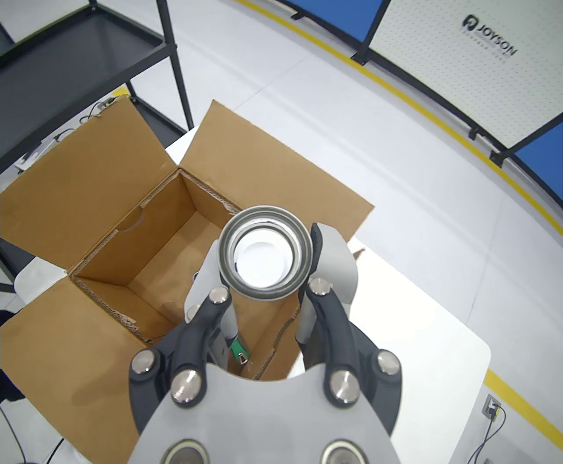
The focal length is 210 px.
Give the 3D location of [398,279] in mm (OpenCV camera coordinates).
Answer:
(301, 113, 521)

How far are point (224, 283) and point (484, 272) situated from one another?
1.841 meters

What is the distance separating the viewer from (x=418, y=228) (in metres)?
1.320

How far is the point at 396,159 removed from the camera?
4.903ft

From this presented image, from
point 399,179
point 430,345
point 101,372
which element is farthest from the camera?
point 399,179

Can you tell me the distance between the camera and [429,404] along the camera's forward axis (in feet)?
1.451

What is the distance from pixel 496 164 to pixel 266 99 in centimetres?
202.3

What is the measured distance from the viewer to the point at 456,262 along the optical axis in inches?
50.60

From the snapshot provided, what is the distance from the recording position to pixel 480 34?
1232 mm

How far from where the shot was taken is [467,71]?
1431 millimetres

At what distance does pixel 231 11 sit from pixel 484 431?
3716 millimetres

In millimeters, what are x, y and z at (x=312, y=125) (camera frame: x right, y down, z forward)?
(261, -782, 1506)

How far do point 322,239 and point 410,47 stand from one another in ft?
7.871

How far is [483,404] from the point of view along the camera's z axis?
1.044m

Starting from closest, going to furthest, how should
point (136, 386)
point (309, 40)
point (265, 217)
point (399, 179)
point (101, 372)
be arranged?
point (136, 386), point (265, 217), point (101, 372), point (399, 179), point (309, 40)

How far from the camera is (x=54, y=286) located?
0.884 ft

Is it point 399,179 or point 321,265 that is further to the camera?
point 399,179

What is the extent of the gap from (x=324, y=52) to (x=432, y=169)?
148.9cm

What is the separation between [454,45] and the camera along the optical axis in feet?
4.527

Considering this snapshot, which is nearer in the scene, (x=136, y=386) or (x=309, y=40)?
(x=136, y=386)

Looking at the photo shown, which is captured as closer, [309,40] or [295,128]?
[295,128]

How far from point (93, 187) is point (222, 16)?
2603 millimetres

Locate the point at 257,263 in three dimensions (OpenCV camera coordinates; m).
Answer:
(-0.007, 0.012, 0.086)
